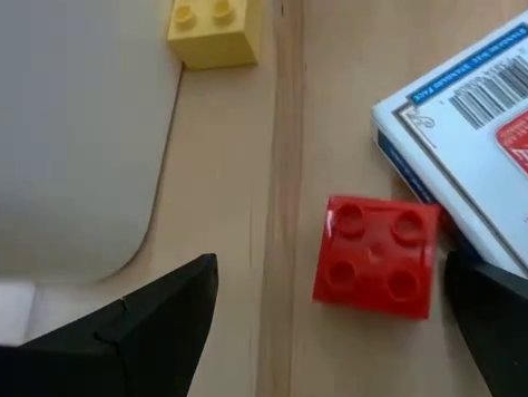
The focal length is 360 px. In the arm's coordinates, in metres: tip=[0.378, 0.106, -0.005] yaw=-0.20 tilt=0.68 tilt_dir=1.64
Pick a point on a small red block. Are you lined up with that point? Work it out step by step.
Small red block: pixel (375, 257)
Going straight down, the gripper lands at: (335, 266)
Gap right in the picture: about 0.012 m
Gap up in the picture: about 0.001 m
Picture right, in the arm's axes = (cos(yaw), sin(yaw)) = (cos(-0.20), sin(-0.20)) = (0.980, -0.199)
Picture up, in the arm's axes = (-sin(yaw), cos(yaw)) = (0.199, 0.980)
Move = gap right * picture right + gap up * picture up = 0.012 * (0.980, -0.199) + 0.001 * (0.199, 0.980) = (0.012, -0.001) m
New position = tip + move = (0.378, 0.106) + (0.012, -0.001) = (0.390, 0.105) m
Distance to move = sqrt(0.012^2 + (-0.001)^2) = 0.012 m
Lined up (within 0.02 m)? 0.012 < 0.02, so yes
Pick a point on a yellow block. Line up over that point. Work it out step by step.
Yellow block: pixel (215, 26)
Going straight down, the gripper lands at: (335, 266)
Gap right in the picture: about -0.043 m
Gap up in the picture: about 0.092 m
Picture right, in the arm's axes = (cos(yaw), sin(yaw)) = (cos(-0.20), sin(-0.20)) = (0.980, -0.199)
Picture up, in the arm's axes = (-sin(yaw), cos(yaw)) = (0.199, 0.980)
Move = gap right * picture right + gap up * picture up = -0.043 * (0.980, -0.199) + 0.092 * (0.199, 0.980) = (-0.024, 0.099) m
New position = tip + move = (0.378, 0.106) + (-0.024, 0.099) = (0.354, 0.205) m
Distance to move = sqrt((-0.024)^2 + 0.099^2) = 0.102 m
Already lined up (within 0.02 m)? 0.102 >= 0.02, so no
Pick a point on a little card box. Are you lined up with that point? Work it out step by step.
Little card box: pixel (521, 145)
Going straight down, the gripper lands at: (335, 266)
Gap right in the picture: about 0.055 m
Gap up in the picture: about 0.032 m
Picture right, in the arm's axes = (cos(yaw), sin(yaw)) = (cos(-0.20), sin(-0.20)) = (0.980, -0.199)
Picture up, in the arm's axes = (-sin(yaw), cos(yaw)) = (0.199, 0.980)
Move = gap right * picture right + gap up * picture up = 0.055 * (0.980, -0.199) + 0.032 * (0.199, 0.980) = (0.060, 0.020) m
New position = tip + move = (0.378, 0.106) + (0.060, 0.020) = (0.438, 0.126) m
Distance to move = sqrt(0.060^2 + 0.020^2) = 0.063 m
Lined up (within 0.02 m)? 0.063 >= 0.02, so no
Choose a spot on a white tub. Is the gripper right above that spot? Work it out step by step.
White tub: pixel (42, 123)
Going straight down, the gripper lands at: (335, 266)
Gap right in the picture: about -0.070 m
Gap up in the picture: about 0.033 m
Picture right, in the arm's axes = (cos(yaw), sin(yaw)) = (cos(-0.20), sin(-0.20)) = (0.980, -0.199)
Picture up, in the arm's axes = (-sin(yaw), cos(yaw)) = (0.199, 0.980)
Move = gap right * picture right + gap up * picture up = -0.070 * (0.980, -0.199) + 0.033 * (0.199, 0.980) = (-0.062, 0.046) m
New position = tip + move = (0.378, 0.106) + (-0.062, 0.046) = (0.316, 0.152) m
Distance to move = sqrt((-0.062)^2 + 0.046^2) = 0.077 m
Lined up (within 0.02 m)? 0.077 >= 0.02, so no
